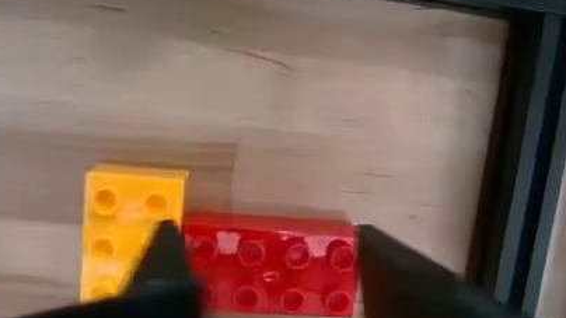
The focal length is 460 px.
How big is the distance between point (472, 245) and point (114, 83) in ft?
0.52

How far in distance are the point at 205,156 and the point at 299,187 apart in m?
0.04

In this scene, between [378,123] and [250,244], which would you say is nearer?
[250,244]

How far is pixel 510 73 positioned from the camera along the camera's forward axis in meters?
0.18

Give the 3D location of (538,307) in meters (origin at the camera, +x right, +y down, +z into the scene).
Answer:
(0.112, 0.065, 0.197)

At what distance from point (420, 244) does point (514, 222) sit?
0.04 m

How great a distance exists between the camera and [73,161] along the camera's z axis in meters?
0.17

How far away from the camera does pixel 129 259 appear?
0.15 m

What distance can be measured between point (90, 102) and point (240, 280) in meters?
0.08

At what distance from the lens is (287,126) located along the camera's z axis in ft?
0.58

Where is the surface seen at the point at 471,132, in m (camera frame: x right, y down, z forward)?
(0.077, -0.011, 0.186)

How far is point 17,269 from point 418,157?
0.16m

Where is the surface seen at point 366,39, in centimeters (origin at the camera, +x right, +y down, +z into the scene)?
(3.2, -4.6, 17.6)

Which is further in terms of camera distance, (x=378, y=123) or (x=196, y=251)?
(x=378, y=123)

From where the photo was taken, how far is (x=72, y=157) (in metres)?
0.17

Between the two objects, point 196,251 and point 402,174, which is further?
point 402,174

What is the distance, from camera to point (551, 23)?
6.64 inches

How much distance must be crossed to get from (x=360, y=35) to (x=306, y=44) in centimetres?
2.2

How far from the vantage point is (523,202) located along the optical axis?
0.573ft

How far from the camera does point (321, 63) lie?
0.575ft

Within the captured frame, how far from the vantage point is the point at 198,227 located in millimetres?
159
